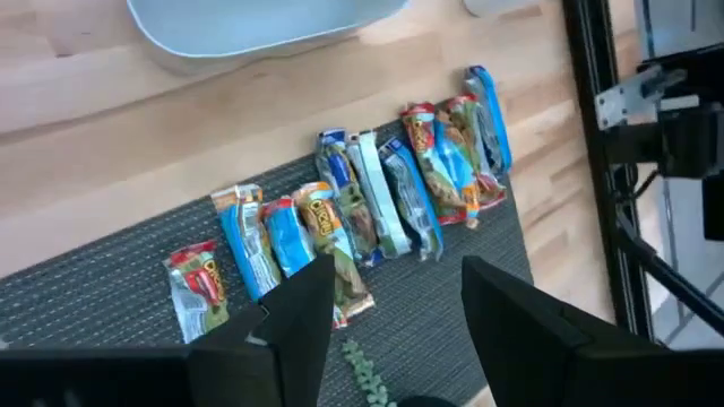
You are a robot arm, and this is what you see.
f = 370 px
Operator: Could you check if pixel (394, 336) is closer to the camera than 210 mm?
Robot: no
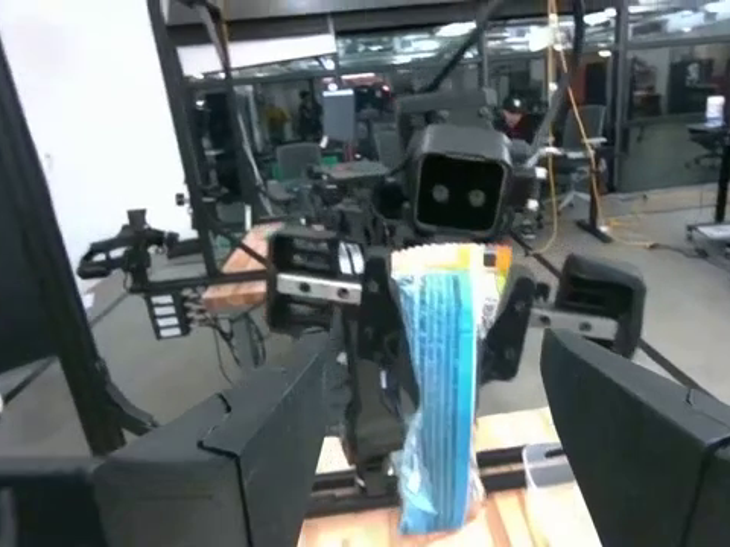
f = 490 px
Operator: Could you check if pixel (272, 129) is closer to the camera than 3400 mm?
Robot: no
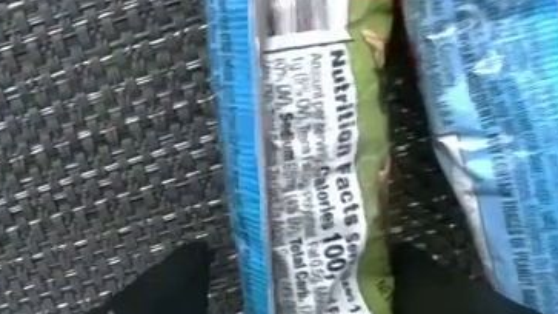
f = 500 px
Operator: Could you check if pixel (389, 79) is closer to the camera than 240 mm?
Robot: yes
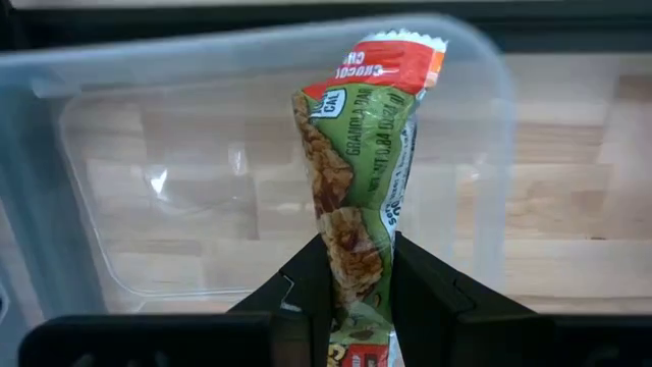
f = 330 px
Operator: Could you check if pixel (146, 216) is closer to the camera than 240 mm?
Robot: yes
